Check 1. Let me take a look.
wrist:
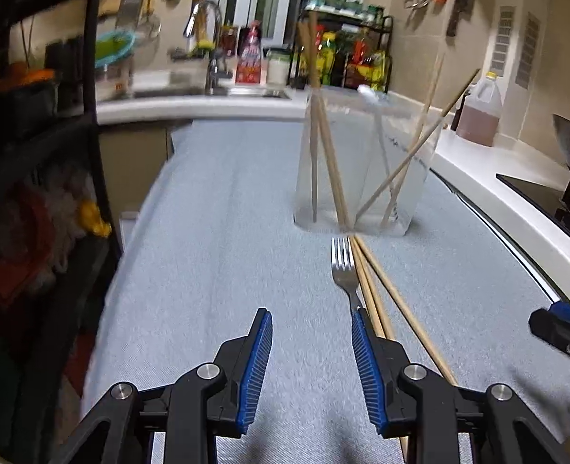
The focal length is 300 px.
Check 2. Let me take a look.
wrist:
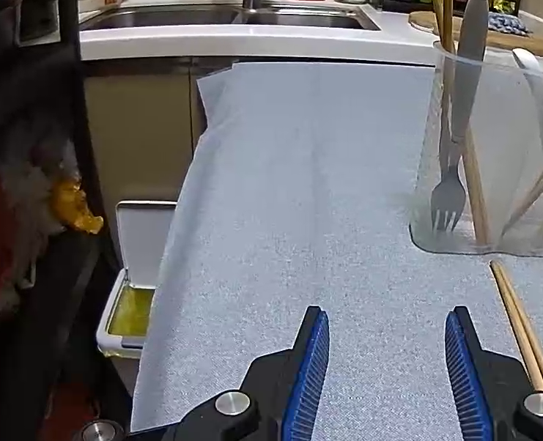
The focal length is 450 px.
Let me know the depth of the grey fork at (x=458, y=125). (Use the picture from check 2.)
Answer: 27.7 cm.
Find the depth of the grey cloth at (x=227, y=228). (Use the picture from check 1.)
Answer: 32.1 cm.
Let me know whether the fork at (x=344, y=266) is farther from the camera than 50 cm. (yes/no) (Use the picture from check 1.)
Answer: No.
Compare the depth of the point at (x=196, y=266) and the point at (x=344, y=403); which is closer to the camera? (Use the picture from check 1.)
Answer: The point at (x=344, y=403).
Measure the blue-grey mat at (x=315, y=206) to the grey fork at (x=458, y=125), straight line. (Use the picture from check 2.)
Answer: 14.7 cm.
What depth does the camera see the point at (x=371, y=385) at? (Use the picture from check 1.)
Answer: 7.8 cm.
